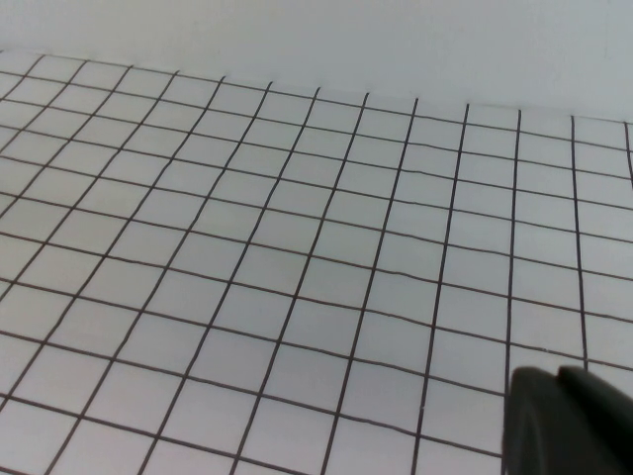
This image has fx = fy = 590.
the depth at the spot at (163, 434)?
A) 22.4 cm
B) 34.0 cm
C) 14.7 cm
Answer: B
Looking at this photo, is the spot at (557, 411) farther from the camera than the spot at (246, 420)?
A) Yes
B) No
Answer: B
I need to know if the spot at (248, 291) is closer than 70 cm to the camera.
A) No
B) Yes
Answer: B
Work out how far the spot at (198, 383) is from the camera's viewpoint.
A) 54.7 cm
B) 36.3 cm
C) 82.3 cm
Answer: B
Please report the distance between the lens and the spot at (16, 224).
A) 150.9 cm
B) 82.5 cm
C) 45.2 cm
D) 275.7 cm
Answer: C
